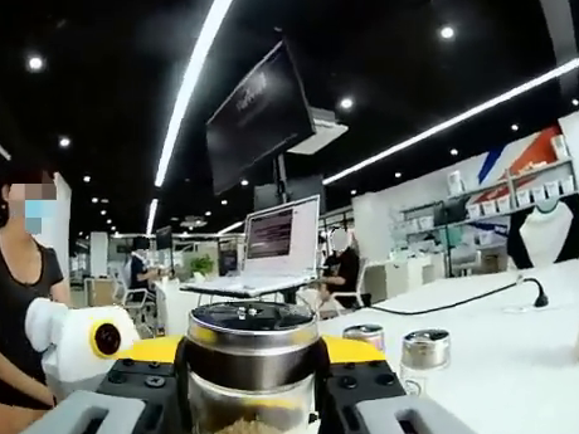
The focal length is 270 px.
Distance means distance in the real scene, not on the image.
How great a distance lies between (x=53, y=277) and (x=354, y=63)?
3297 millimetres

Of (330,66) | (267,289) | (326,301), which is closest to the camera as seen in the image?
(267,289)

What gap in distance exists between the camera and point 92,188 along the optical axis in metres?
4.64

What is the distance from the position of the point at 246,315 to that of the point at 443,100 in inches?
170.86

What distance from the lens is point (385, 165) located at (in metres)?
5.27

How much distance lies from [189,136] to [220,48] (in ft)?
5.70

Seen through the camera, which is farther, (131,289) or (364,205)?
(364,205)

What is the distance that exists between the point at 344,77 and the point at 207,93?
1739mm

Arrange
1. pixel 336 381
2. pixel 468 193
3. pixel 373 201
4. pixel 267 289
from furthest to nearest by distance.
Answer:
pixel 373 201 → pixel 468 193 → pixel 267 289 → pixel 336 381

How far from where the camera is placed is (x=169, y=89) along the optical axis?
2.66m

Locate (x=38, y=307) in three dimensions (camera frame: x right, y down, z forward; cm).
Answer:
(-16.8, 6.4, 11.1)

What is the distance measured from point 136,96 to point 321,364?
347.7 centimetres

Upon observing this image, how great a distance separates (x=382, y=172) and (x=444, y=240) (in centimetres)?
246.3

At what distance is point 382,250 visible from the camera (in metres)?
5.44

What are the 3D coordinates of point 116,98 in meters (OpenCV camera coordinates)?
(-2.086, -1.499, 2.537)

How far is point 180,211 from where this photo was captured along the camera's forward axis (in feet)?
19.77

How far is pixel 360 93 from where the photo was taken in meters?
3.24

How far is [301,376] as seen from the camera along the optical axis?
3.47 inches

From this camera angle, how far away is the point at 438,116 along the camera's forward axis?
12.047ft

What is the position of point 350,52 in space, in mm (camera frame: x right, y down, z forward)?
(746, -1830, 2517)

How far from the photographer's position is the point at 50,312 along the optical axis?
0.12m

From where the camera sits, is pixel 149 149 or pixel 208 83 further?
pixel 149 149

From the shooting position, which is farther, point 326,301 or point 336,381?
point 326,301
